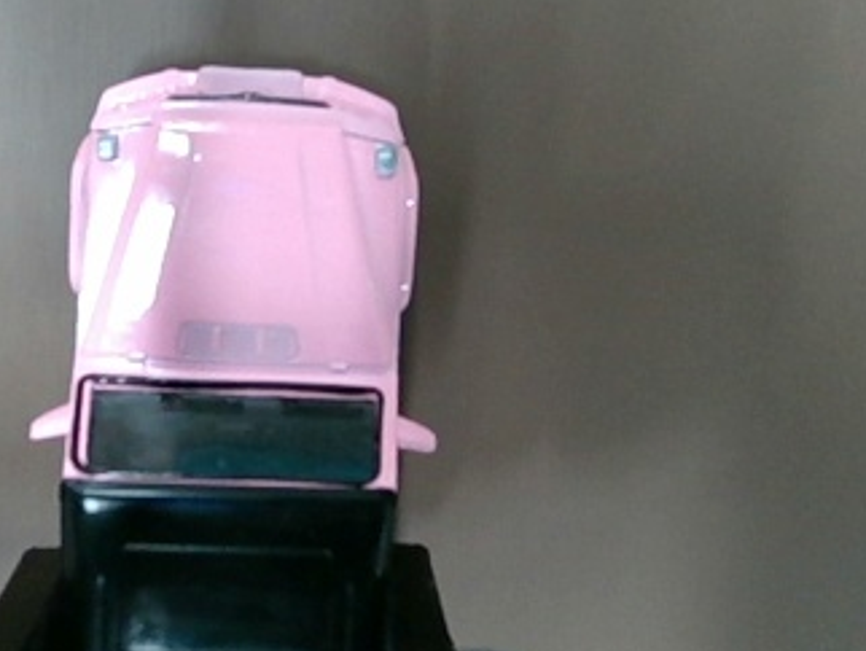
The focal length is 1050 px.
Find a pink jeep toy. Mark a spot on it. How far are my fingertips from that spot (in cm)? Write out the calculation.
Where the fingertips would meet: pixel (222, 599), depth ≈ 16.4 cm
Pink jeep toy: pixel (240, 195), depth ≈ 13.4 cm
Ahead = object depth − fingertip depth = 13.4 − 16.4 = -3.0 cm
Right of the fingertips ≈ 0.4 cm
Down from the fingertips ≈ -6.4 cm
Distance = √(ahead² + right² + down²) = √((-3.0)² + 0.4² + (-6.4)²) = 7.1 cm
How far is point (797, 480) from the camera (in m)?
0.175
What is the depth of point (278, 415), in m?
0.131
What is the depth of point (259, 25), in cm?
15.9
